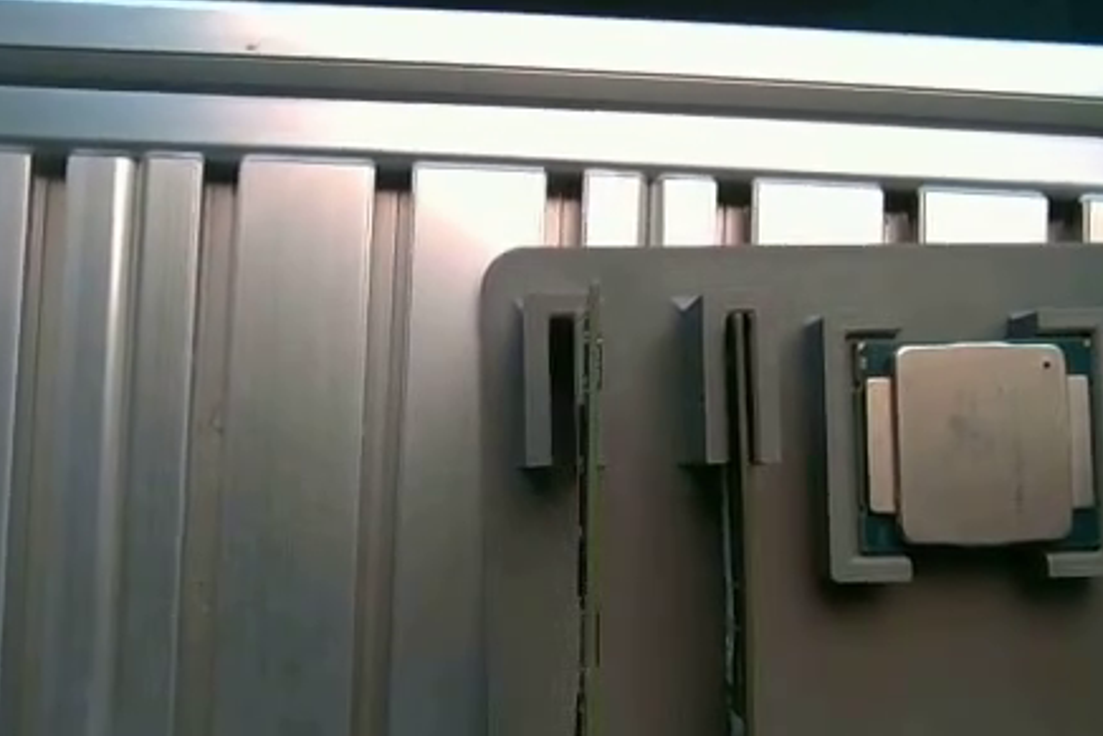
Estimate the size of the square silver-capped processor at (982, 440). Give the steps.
Actual span ≈ 4.2 cm
Opposite edges: (982, 345), (982, 545)
Span in the image = 545 − 345 = 200 px
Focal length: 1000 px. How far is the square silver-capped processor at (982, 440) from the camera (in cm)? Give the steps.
Distance = focal length × actual span / span in the image = 1000 × 4.2 / 200 = 21.0 cm
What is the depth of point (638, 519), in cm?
22.2
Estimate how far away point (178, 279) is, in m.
0.229
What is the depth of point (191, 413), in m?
0.228
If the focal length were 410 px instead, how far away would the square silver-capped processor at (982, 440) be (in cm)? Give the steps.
Distance = focal length × actual span / span in the image = 410 × 4.2 / 200 = 8.6 cm
